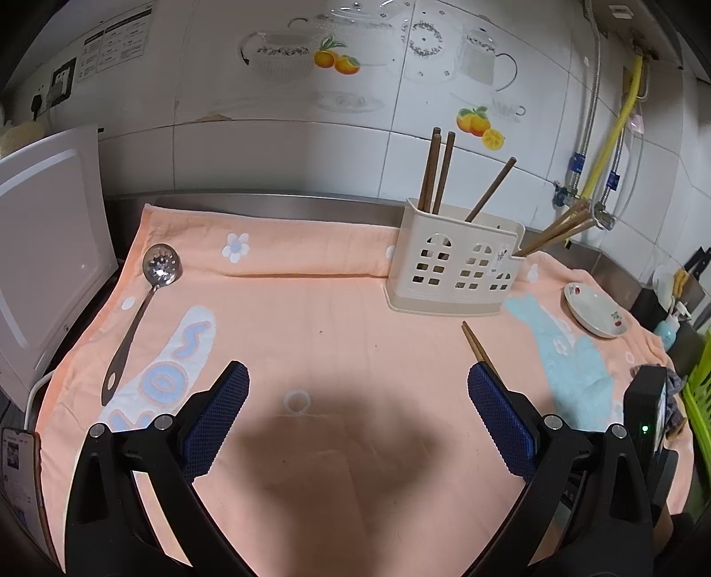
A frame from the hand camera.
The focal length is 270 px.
Taking pixel [301, 400] as the reference, pixel [317, 216] is farther away by 14.8 centimetres.
Pixel [368, 488] is at a depth of 17.3 centimetres.
Pixel [311, 239] lies at a distance from pixel [406, 486] of about 32.5 centimetres.
The estimated depth of pixel [208, 483] from the camera is 14.7 centimetres.
Of pixel [406, 486] and pixel [311, 239], the shallower in depth is pixel [406, 486].
Measured in 3D, the distance from pixel [301, 400] to pixel [317, 216] is 25.4 centimetres.
The depth of pixel [184, 325] is 27.9 centimetres.
From pixel [184, 325] to pixel [368, 488] it is 26.6 centimetres.
